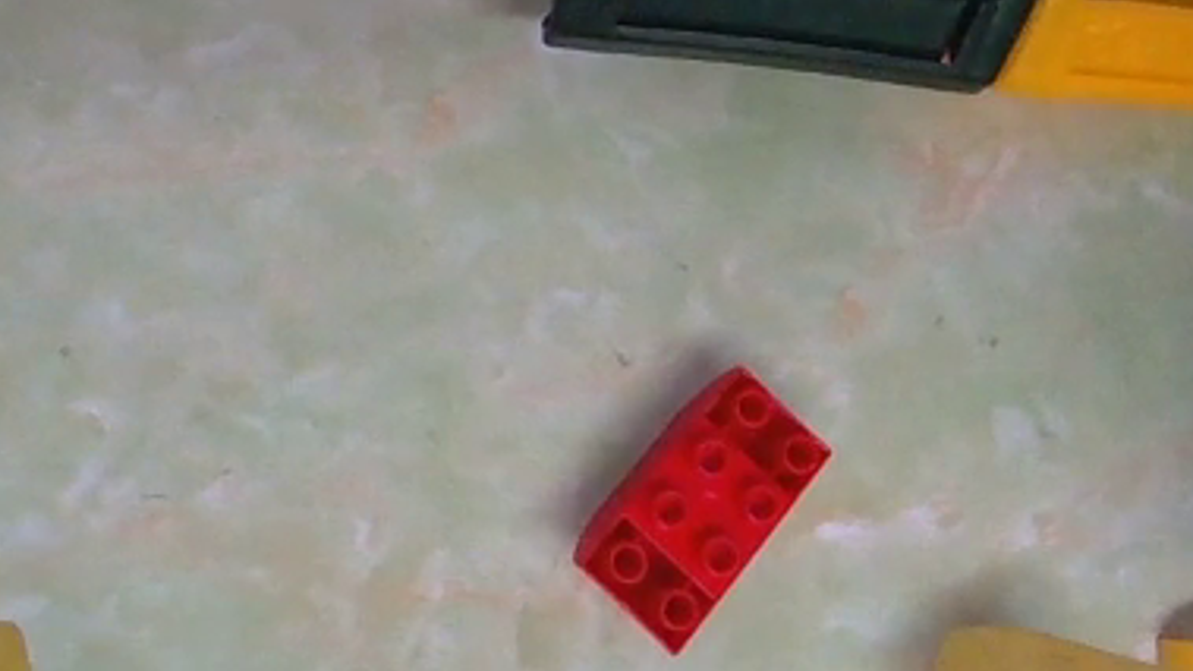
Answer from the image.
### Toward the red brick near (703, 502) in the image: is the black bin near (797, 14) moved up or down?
Down

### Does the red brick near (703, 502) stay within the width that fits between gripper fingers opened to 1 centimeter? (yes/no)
No

